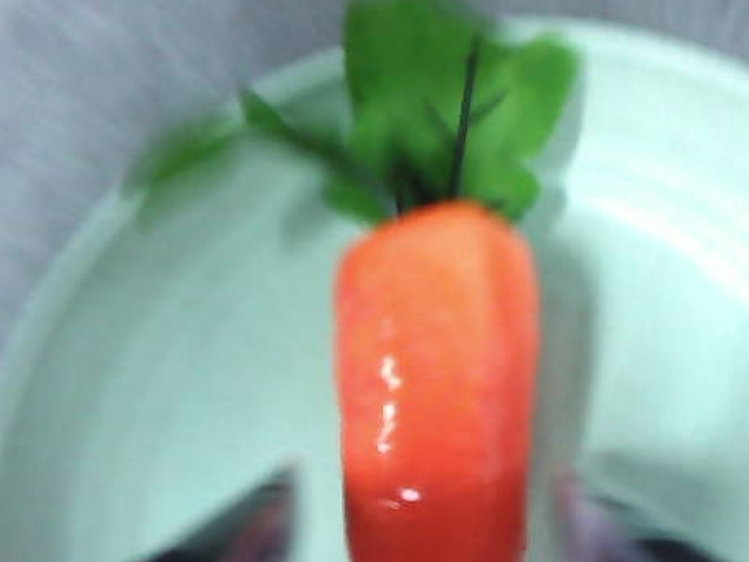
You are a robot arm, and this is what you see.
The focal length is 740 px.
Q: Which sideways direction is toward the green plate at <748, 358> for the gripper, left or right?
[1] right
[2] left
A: 1
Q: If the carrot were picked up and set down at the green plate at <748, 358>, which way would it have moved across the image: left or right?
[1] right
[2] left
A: 1
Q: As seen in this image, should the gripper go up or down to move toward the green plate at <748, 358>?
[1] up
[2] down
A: 1
